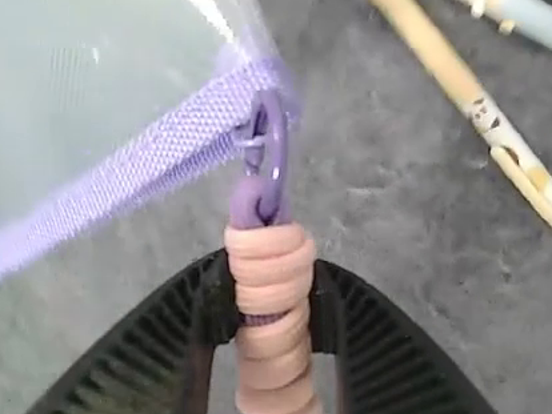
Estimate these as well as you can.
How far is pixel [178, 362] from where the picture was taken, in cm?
10.0 cm
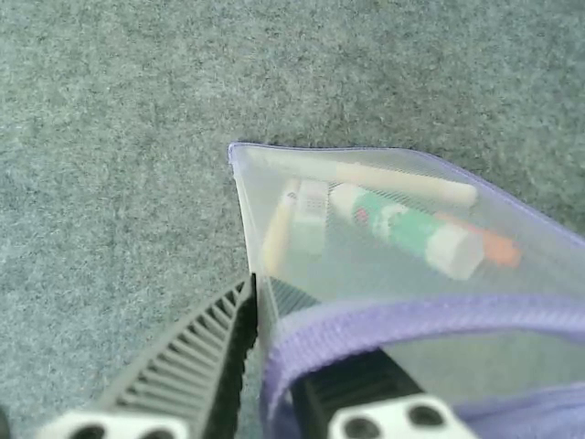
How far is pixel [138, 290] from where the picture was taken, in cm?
26.8 cm
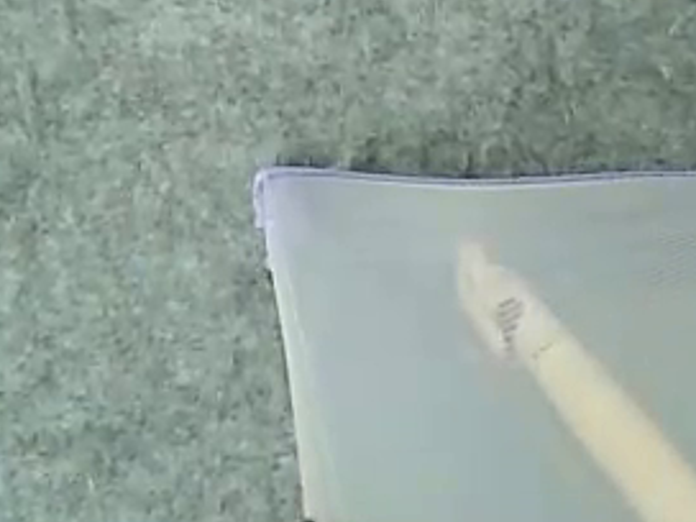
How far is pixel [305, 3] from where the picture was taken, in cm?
29.5 cm
